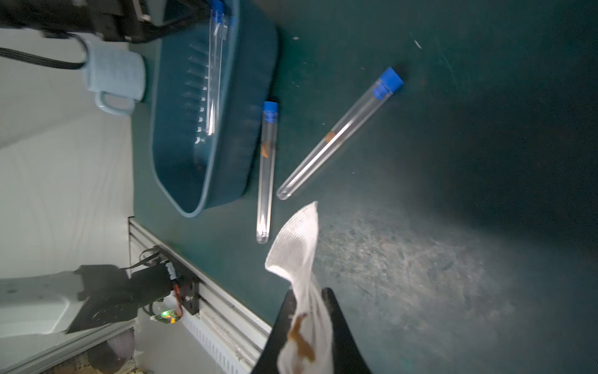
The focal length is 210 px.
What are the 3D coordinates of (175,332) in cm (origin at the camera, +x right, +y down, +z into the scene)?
(-28.3, 30.3, 45.5)

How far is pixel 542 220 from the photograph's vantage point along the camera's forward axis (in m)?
0.12

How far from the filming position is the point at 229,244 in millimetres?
320

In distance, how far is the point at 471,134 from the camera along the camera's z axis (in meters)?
0.14

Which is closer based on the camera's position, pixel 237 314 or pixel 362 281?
pixel 362 281

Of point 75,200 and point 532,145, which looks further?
point 75,200

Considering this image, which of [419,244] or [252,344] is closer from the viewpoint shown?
[419,244]

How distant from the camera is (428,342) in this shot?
164mm

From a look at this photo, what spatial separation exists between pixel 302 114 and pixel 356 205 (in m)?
0.11

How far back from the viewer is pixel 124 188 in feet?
1.87

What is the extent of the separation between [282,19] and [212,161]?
169 mm

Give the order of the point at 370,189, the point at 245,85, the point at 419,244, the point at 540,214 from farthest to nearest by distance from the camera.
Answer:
the point at 245,85
the point at 370,189
the point at 419,244
the point at 540,214

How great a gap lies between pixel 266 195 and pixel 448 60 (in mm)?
209

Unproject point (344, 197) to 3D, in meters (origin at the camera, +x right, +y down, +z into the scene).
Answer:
(0.037, 0.013, 0.202)

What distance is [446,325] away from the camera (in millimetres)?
156

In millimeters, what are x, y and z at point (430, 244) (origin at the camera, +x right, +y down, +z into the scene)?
(96, 44, 160)

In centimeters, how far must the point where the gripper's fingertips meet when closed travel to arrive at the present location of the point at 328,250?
12.2

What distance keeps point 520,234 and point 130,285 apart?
494mm

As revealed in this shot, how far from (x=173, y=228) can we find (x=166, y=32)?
0.34 m

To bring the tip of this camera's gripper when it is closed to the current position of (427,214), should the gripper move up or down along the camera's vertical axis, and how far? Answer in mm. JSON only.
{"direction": "up", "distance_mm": 28}

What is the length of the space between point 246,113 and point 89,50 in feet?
1.42

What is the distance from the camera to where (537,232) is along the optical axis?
12.6 cm

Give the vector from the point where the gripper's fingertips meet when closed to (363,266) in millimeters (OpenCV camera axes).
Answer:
(48, 21, 99)

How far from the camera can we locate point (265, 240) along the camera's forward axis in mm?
271

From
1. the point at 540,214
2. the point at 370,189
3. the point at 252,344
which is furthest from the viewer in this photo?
the point at 252,344

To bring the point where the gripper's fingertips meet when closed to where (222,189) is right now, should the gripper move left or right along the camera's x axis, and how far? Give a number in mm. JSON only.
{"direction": "left", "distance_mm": 101}

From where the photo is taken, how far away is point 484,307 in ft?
0.47
